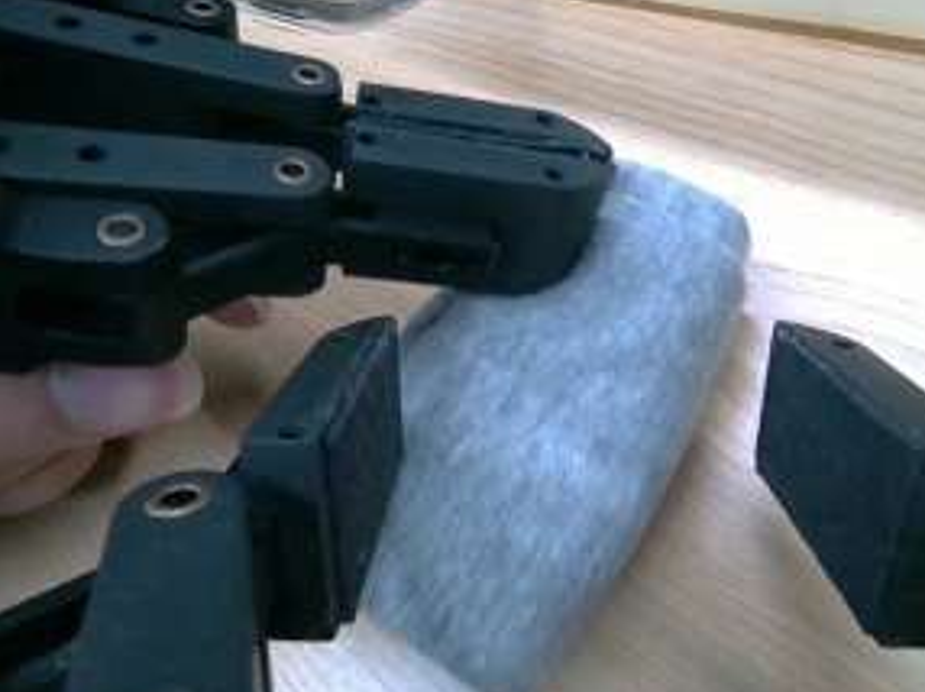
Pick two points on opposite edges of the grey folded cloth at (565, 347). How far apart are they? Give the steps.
Actual size: about 7.6 cm
Edges: (417, 645), (654, 171)
Size in pixels = sqrt((654 - 417)^2 + (645 - 171)^2) = 530 px
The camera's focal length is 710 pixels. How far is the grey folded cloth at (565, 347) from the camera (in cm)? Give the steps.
Distance = focal length * actual size / size in pixels = 710 * 7.6 / 530 = 10.2 cm
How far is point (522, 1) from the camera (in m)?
0.22
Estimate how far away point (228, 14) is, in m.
0.11
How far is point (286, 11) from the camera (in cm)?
26.5
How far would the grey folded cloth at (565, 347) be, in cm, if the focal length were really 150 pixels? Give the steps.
Distance = focal length * actual size / size in pixels = 150 * 7.6 / 530 = 2.2 cm
